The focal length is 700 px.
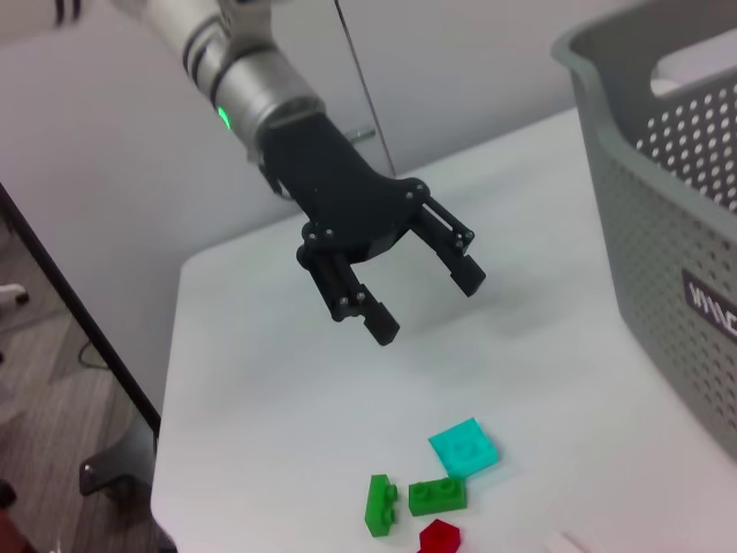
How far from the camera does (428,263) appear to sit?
615 millimetres

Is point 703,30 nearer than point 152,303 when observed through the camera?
Yes

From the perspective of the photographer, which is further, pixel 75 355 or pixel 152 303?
pixel 75 355

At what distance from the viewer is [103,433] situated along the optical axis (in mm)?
1827

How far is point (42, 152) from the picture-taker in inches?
29.16

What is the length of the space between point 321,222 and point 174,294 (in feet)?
1.605

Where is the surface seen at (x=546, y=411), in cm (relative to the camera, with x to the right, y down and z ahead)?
(10.4, 8.1, 42.8)

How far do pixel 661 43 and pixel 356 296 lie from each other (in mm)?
237

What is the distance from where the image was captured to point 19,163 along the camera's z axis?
29.22 inches

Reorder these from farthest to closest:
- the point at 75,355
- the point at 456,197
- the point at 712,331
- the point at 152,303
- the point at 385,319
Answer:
the point at 75,355
the point at 152,303
the point at 456,197
the point at 385,319
the point at 712,331

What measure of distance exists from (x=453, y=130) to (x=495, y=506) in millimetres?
527

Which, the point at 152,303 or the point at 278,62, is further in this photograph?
the point at 152,303

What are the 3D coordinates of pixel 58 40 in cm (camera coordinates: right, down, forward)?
(-31.2, -23.5, 69.3)

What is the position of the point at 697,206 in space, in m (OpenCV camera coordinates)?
(0.131, -0.030, 0.286)

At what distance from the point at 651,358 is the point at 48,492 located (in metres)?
1.661

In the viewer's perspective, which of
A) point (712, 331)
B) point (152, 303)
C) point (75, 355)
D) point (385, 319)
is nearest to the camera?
point (712, 331)

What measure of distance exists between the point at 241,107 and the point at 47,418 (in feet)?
6.006

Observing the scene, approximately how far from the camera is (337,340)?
0.564 metres

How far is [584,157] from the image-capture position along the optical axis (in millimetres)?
682

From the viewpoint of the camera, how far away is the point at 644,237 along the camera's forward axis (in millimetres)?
360

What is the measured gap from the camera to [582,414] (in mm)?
418

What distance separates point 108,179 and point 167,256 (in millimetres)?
109

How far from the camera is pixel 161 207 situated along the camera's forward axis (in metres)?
0.791
